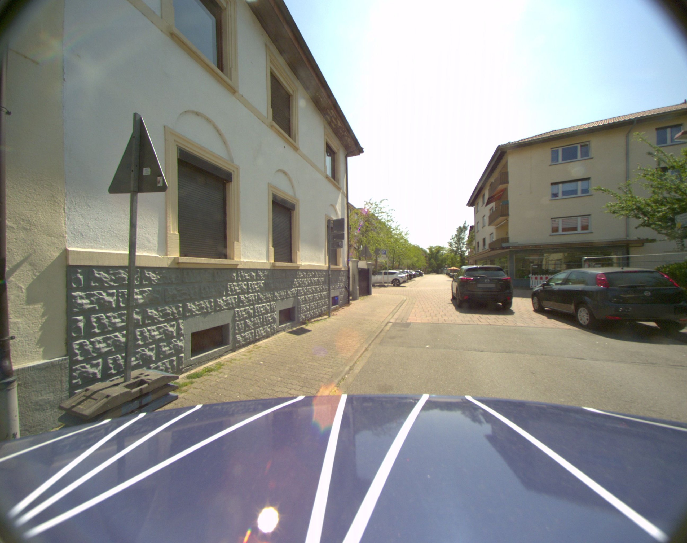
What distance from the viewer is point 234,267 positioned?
4207mm

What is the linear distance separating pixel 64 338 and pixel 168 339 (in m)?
0.98

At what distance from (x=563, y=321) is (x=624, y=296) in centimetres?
282

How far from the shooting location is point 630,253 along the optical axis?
57.4 ft

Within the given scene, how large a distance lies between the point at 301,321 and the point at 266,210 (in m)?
2.93

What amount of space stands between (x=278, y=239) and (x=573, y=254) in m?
23.5

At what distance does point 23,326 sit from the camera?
6.73 ft

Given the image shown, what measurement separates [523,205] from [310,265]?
21460 millimetres

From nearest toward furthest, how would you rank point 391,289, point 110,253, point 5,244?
point 5,244 < point 110,253 < point 391,289

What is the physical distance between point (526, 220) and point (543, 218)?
113 centimetres

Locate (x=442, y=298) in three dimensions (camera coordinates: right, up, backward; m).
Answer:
(5.79, -1.42, -14.30)

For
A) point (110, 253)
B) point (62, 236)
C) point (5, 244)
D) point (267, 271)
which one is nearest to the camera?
point (5, 244)

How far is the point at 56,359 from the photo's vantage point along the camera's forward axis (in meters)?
2.19

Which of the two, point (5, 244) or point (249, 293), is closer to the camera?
point (5, 244)

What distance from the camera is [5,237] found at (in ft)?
6.45

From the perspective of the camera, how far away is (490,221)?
25.0 m

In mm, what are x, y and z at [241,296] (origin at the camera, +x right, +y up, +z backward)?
(-1857, -390, -4314)

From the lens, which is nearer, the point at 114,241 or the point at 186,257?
the point at 114,241

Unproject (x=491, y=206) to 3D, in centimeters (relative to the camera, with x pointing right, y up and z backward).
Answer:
(1648, 759, -2716)

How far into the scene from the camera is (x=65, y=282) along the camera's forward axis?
7.37 ft

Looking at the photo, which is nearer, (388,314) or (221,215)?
(221,215)

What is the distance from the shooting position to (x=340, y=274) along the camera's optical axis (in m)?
8.89

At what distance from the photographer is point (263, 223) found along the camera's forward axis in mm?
4992
